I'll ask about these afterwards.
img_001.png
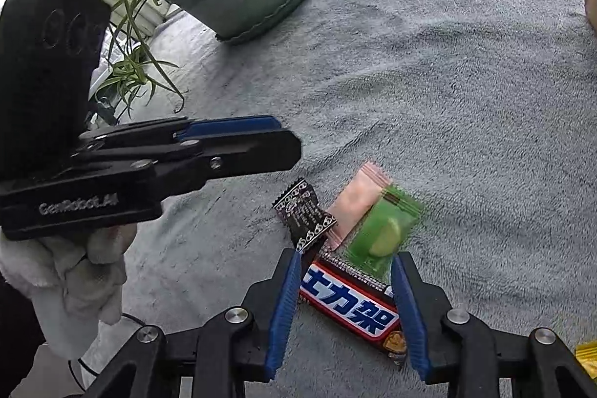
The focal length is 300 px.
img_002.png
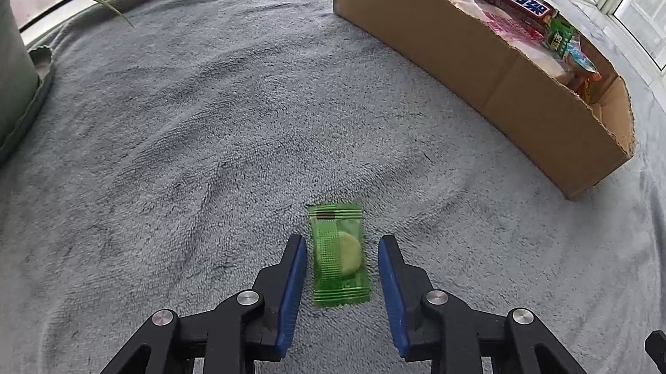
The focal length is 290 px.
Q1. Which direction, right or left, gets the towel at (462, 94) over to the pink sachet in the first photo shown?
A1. left

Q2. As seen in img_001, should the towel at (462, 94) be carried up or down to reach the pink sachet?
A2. down

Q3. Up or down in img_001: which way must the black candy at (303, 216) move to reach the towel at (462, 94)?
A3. up

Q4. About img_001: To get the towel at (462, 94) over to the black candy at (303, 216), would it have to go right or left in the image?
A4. left

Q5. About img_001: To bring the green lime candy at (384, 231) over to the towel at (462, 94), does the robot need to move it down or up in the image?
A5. up

